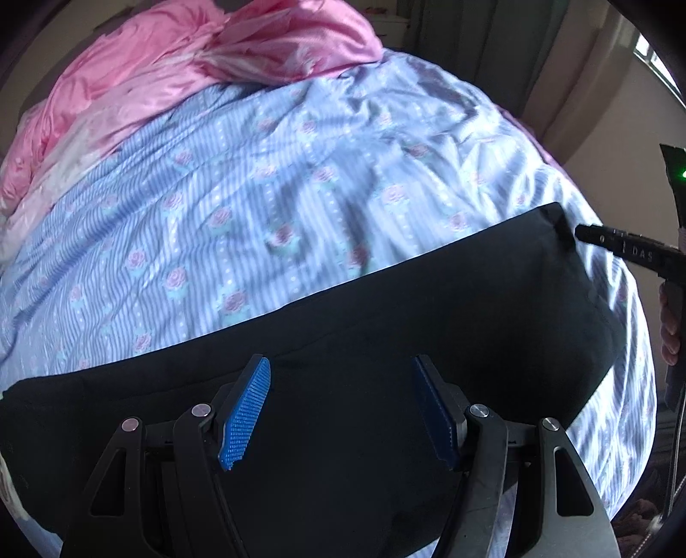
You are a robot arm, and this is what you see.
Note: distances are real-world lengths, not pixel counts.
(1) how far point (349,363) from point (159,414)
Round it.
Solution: Around 0.16 meters, point to point.
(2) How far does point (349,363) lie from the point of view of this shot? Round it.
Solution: Around 0.17 meters.
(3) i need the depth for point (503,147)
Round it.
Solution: About 0.24 meters from the camera.
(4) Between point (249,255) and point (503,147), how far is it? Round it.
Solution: Estimated: 0.31 meters.
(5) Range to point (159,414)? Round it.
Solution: Close to 0.16 meters.
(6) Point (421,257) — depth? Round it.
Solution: The camera is 0.20 meters from point (421,257).
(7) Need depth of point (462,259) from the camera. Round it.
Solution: Roughly 0.20 meters.
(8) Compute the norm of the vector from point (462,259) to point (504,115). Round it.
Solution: Best guess: 0.39 meters.
